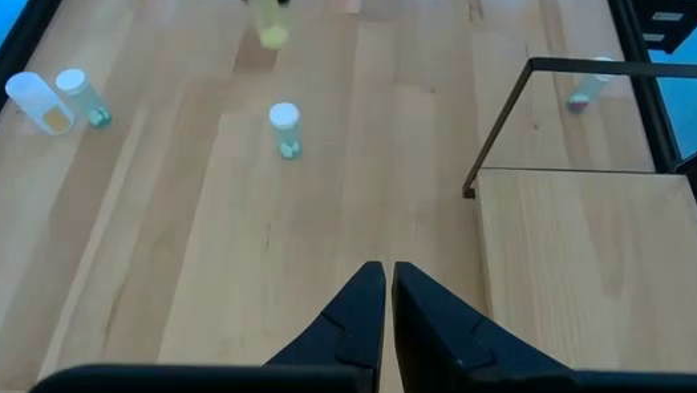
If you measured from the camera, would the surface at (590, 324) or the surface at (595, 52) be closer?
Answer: Weighing the surface at (590, 324) against the surface at (595, 52) for camera distance, the nearer is the surface at (590, 324).
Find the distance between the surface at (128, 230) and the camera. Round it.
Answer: Along the camera's viewing axis, the surface at (128, 230) is 16 inches out.
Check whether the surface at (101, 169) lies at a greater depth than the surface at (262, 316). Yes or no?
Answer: Yes.
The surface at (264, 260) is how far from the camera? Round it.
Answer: The surface at (264, 260) has a depth from the camera of 16 inches.
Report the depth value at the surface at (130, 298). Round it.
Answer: The surface at (130, 298) is at a depth of 15 inches.
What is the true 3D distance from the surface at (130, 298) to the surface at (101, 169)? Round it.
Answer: The 3D distance between the surface at (130, 298) and the surface at (101, 169) comes to 6 inches.
